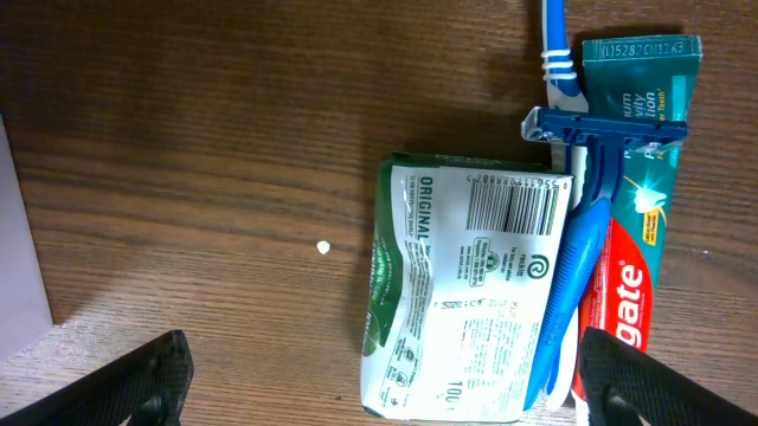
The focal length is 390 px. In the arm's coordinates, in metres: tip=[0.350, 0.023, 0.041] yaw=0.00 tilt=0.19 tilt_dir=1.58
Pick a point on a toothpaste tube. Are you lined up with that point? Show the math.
Toothpaste tube: at (641, 69)
Where the gripper would land: (375, 291)
Error right in the image ~ 0.082 m
Error up in the image ~ 0.072 m
Image right, in the arm's axes = (cos(yaw), sin(yaw)) = (cos(0.00), sin(0.00)) = (1.000, 0.000)
Image up, in the arm's axes = (-sin(yaw), cos(yaw)) = (0.000, 1.000)
Move = error right * image right + error up * image up = 0.082 * (1.000, 0.000) + 0.072 * (0.000, 1.000) = (0.082, 0.072) m
Goal = tip + move = (0.350, 0.023) + (0.082, 0.072) = (0.432, 0.095) m
Distance to move = sqrt(0.082**2 + 0.072**2) = 0.109 m
Lined up (within 0.02 m)? 0.109 >= 0.02, so no
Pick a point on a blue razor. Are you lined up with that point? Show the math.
Blue razor: at (611, 135)
Where the gripper would land: (375, 291)
Error right in the image ~ 0.066 m
Error up in the image ~ 0.052 m
Image right, in the arm's axes = (cos(yaw), sin(yaw)) = (cos(0.00), sin(0.00)) = (1.000, 0.000)
Image up, in the arm's axes = (-sin(yaw), cos(yaw)) = (0.000, 1.000)
Move = error right * image right + error up * image up = 0.066 * (1.000, 0.000) + 0.052 * (0.000, 1.000) = (0.066, 0.052) m
Goal = tip + move = (0.350, 0.023) + (0.066, 0.052) = (0.416, 0.075) m
Distance to move = sqrt(0.066**2 + 0.052**2) = 0.084 m
Lined up (within 0.02 m)? 0.084 >= 0.02, so no
